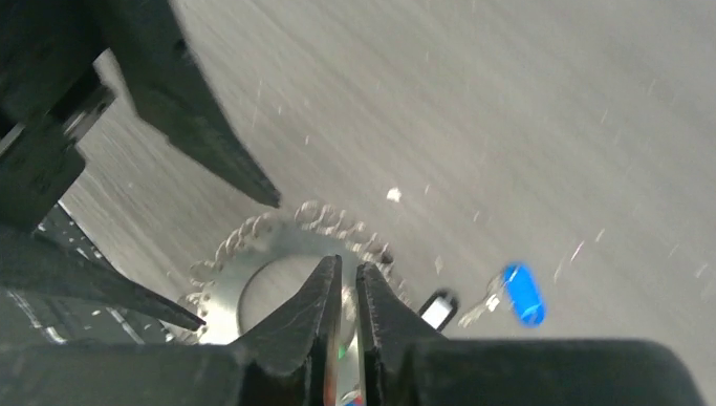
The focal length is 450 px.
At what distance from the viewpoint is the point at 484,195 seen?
0.366 metres

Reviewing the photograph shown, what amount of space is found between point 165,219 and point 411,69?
0.236 m

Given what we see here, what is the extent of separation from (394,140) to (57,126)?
0.253 m

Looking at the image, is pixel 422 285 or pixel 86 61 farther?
pixel 422 285

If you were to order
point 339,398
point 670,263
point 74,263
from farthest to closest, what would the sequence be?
point 670,263 → point 339,398 → point 74,263

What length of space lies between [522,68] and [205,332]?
13.37 inches

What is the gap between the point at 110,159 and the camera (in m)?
0.352

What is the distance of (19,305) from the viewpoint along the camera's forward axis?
31.4 cm

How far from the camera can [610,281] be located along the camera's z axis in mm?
354

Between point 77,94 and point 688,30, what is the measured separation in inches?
19.79

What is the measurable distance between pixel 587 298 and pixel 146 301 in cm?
31.7

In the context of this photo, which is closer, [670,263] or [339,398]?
[339,398]

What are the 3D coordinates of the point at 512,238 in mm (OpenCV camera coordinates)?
(122, 28, 358)

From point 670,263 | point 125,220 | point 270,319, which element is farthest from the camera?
point 670,263

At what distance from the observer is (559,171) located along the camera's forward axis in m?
0.377

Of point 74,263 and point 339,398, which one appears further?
point 339,398

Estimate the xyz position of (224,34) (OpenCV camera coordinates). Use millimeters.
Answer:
(-114, -144, 390)

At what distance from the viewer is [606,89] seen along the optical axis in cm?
40.2

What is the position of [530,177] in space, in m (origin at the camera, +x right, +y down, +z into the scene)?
(0.142, -0.021, 0.374)

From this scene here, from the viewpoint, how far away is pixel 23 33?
126 mm

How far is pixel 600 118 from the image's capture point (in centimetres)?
39.4

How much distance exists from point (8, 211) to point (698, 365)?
44.4 centimetres

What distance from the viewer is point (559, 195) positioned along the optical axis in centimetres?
37.1
